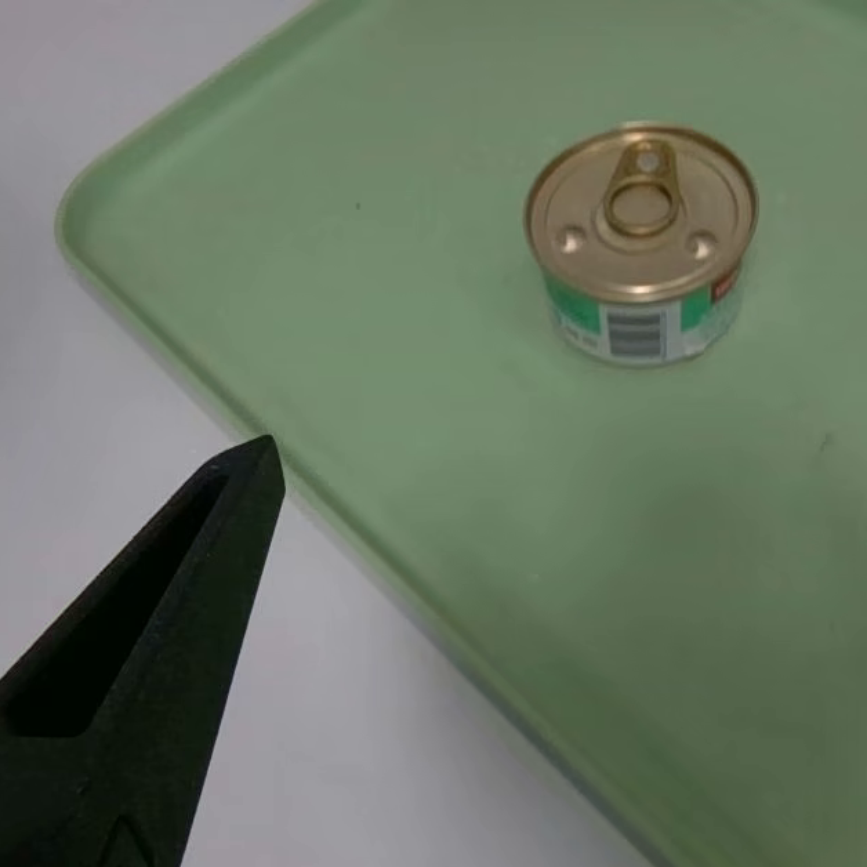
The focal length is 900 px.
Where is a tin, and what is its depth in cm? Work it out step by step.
Position in the image: (642, 245)
Edges: (639, 124), (639, 363)
Apparent size = 363 - 124 = 239 px
Actual size: about 7.1 cm
Distance from the camera = focal length * actual size / apparent size = 900 * 7.1 / 239 = 26.7 cm
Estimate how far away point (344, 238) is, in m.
0.31
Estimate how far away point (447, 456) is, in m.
0.27
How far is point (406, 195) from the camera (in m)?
0.32
